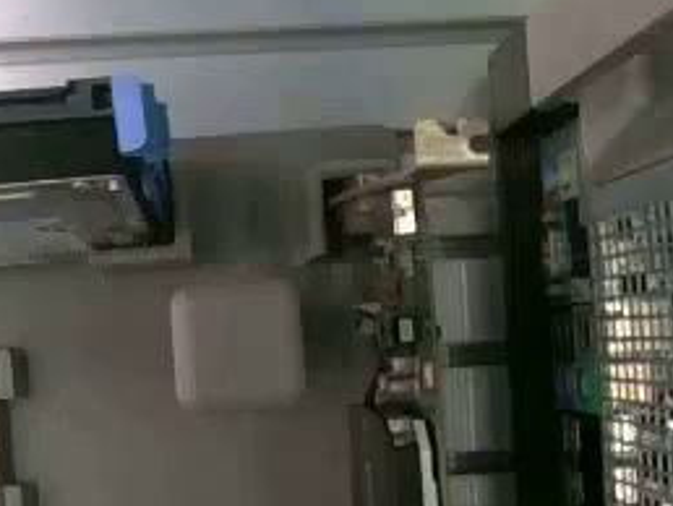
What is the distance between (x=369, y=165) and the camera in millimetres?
341

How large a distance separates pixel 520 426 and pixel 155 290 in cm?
14.0

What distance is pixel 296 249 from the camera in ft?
1.205

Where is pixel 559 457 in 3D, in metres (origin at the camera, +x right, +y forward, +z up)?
(0.077, 0.365, -0.072)

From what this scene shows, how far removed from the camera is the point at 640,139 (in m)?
0.300

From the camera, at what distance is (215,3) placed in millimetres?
384

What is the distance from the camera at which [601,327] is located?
0.326 metres

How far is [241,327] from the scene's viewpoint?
22.9 centimetres

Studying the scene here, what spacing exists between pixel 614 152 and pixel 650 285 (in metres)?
0.046

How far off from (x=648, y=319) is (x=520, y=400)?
9.1cm

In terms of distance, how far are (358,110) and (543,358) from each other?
111 mm

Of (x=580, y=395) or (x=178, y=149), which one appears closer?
(x=580, y=395)

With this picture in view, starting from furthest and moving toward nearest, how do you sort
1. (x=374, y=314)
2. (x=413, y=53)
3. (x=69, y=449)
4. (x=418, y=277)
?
(x=413, y=53)
(x=69, y=449)
(x=374, y=314)
(x=418, y=277)

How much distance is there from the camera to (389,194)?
0.300 m

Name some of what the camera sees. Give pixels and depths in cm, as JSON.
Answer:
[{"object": "grey tray", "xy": [87, 366], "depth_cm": 35.7}]

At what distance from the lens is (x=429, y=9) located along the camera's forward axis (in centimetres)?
39.2

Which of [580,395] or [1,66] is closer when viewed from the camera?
[580,395]

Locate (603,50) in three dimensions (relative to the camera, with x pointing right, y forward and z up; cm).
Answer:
(6.9, 27.7, 5.2)
